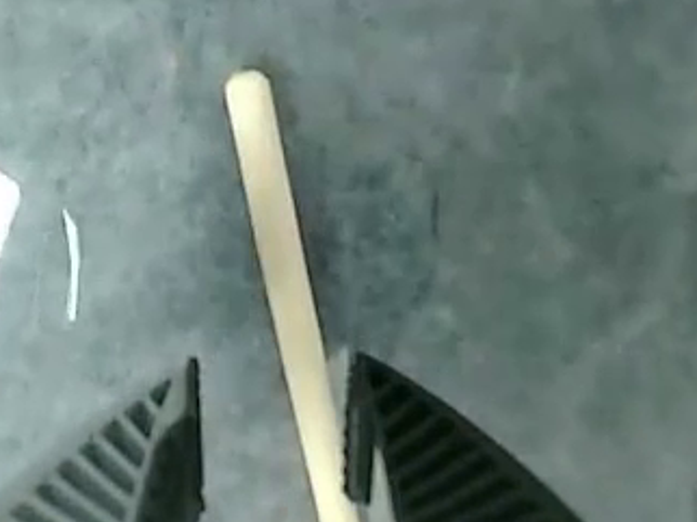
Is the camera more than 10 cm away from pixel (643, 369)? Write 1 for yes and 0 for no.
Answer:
1
